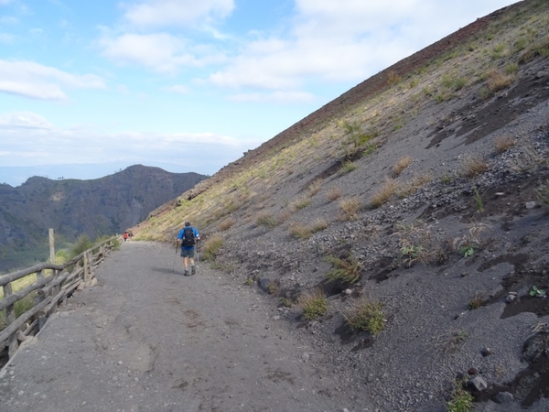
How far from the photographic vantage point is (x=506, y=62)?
17000 mm

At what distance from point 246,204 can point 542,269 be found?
54.8 feet

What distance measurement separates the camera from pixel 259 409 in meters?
4.55

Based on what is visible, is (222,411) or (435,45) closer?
(222,411)

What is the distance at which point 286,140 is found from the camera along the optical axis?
141 feet

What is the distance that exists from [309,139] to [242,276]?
2189 centimetres

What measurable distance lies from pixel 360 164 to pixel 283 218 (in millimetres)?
3977

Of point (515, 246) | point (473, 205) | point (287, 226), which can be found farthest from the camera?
point (287, 226)

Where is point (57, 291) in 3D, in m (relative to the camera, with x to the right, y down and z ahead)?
(-4.54, 1.79, 8.04)

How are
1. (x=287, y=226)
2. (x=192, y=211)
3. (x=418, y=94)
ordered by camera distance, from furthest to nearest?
1. (x=192, y=211)
2. (x=418, y=94)
3. (x=287, y=226)

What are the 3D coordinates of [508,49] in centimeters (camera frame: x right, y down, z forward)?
(1160, -774, 1909)

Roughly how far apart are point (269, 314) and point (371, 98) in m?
32.5

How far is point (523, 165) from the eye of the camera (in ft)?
25.6

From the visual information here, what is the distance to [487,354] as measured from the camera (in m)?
4.27

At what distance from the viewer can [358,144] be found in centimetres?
1828

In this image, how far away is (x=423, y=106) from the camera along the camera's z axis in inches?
735

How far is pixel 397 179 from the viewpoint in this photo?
37.2ft

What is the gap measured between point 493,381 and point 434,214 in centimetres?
444

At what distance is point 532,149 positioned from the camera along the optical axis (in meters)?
8.18

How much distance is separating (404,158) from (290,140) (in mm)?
29749

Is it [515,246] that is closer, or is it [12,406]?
[12,406]

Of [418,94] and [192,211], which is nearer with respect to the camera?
[418,94]

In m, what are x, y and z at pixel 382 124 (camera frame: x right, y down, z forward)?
(5.65, -4.27, 20.05)
